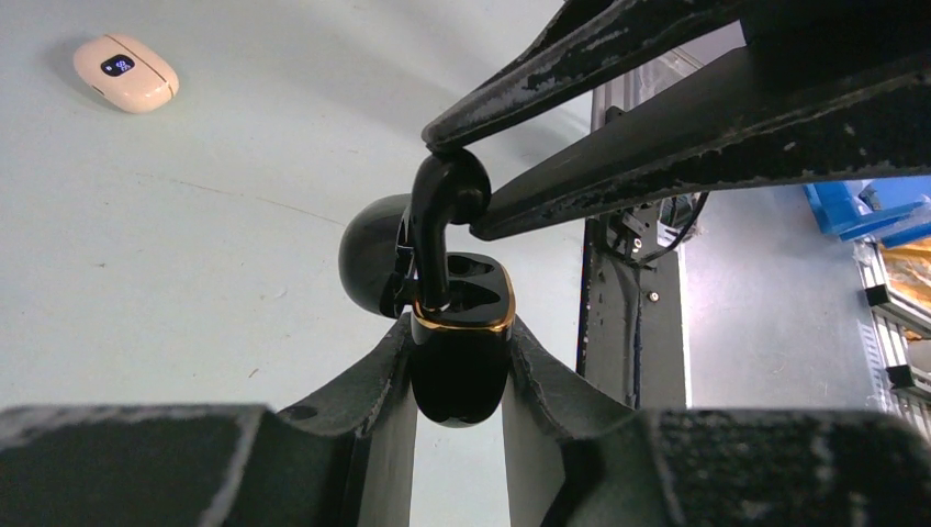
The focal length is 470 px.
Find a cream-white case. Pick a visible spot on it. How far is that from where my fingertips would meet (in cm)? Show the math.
Where the fingertips would meet: at (463, 324), depth ≈ 14.9 cm
Cream-white case: at (118, 65), depth ≈ 29.9 cm
Forward = object depth − fingertip depth = 29.9 − 14.9 = 15.0 cm
Right of the fingertips ≈ -22.3 cm
Down from the fingertips ≈ -14.6 cm
Distance = √(forward² + right² + down²) = √(15.0² + (-22.3)² + (-14.6)²) = 30.6 cm
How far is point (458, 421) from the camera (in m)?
0.111
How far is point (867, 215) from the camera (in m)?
0.657
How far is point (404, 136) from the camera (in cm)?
41.2
